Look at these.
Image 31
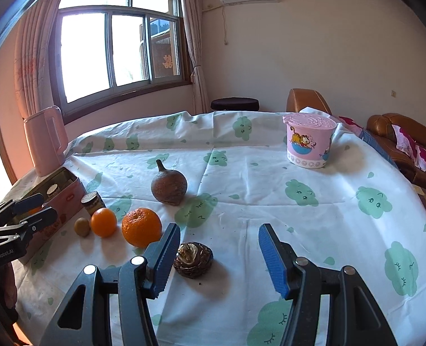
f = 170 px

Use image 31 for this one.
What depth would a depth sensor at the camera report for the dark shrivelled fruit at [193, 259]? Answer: about 13.5 centimeters
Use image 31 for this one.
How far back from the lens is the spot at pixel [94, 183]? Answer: about 29.4 centimeters
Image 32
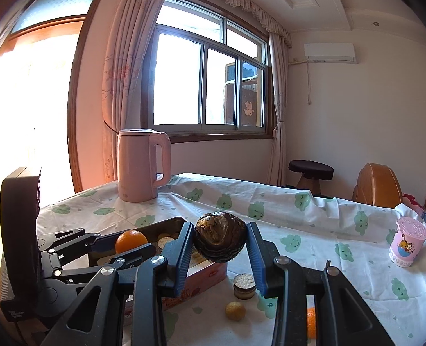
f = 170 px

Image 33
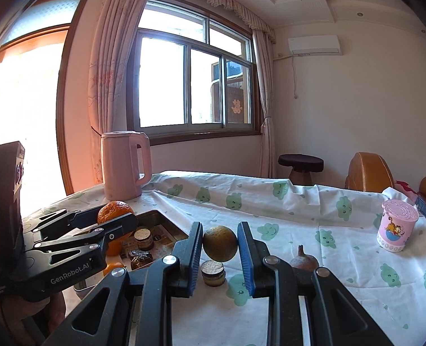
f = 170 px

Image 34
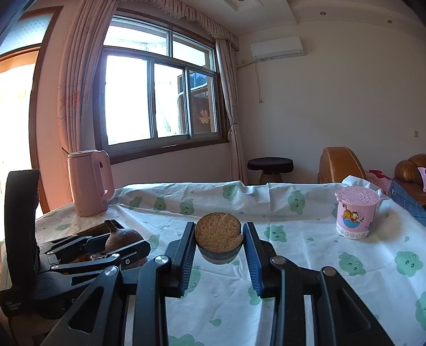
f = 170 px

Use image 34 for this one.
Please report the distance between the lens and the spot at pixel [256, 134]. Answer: about 252.5 centimeters
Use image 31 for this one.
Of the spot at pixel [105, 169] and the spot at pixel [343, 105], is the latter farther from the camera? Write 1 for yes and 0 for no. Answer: 1
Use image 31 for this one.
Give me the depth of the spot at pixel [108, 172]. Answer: about 32.4 centimeters
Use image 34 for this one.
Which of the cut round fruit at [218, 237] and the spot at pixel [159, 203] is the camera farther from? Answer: the spot at pixel [159, 203]
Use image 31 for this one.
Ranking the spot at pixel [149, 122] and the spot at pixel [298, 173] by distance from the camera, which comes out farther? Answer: the spot at pixel [149, 122]
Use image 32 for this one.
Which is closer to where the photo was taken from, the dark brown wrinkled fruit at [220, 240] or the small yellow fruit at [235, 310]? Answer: the dark brown wrinkled fruit
